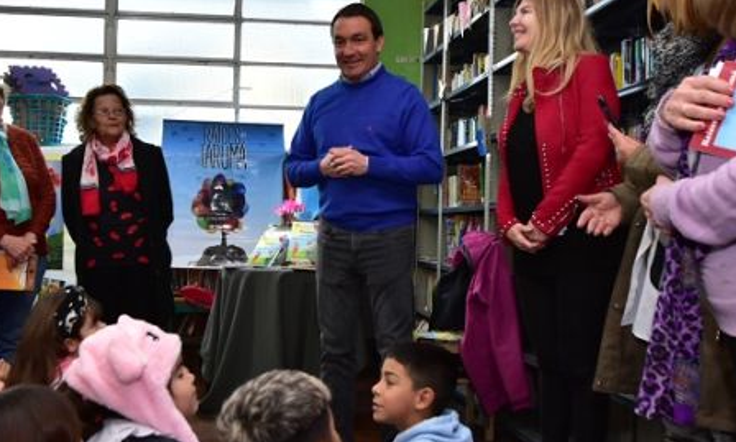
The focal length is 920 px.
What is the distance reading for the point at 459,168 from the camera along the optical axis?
5.56 meters

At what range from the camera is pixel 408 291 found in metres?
2.94

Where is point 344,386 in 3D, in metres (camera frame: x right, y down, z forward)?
(-0.08, 0.55, 3.04)

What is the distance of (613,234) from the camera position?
245 centimetres

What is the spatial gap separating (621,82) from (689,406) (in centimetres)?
229

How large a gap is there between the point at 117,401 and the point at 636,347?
1.18 m

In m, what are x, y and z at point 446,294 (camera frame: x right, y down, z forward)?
(0.31, 0.29, 3.71)

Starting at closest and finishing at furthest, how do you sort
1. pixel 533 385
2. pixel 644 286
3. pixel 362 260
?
1. pixel 644 286
2. pixel 362 260
3. pixel 533 385

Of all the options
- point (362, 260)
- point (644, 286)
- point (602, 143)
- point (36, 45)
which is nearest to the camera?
point (644, 286)

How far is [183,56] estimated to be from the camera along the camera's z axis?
23.2 ft

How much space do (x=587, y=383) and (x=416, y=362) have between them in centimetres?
53

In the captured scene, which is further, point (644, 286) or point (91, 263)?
point (91, 263)

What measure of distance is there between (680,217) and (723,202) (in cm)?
7

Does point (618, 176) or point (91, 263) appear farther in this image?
point (91, 263)

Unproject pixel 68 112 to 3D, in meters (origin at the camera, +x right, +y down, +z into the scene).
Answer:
(-2.20, -0.80, 6.66)

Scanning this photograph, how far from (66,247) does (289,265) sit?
2.47 m

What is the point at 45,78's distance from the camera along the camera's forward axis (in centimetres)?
588

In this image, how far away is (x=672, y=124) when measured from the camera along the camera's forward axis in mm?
1243

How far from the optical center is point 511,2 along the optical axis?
473 centimetres

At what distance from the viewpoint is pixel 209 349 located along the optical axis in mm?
4431

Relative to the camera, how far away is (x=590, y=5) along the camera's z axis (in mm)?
3743

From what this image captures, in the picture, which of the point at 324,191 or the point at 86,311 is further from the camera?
the point at 324,191

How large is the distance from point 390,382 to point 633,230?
0.67 m
